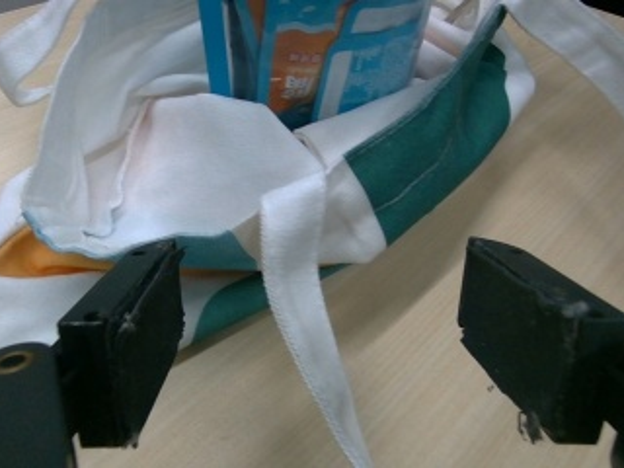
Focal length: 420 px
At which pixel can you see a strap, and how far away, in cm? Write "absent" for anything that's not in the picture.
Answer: (305, 303), 13.4 centimeters
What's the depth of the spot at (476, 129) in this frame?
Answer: 19.9 centimeters
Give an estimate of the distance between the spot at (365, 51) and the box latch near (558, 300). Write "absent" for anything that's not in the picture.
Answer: absent
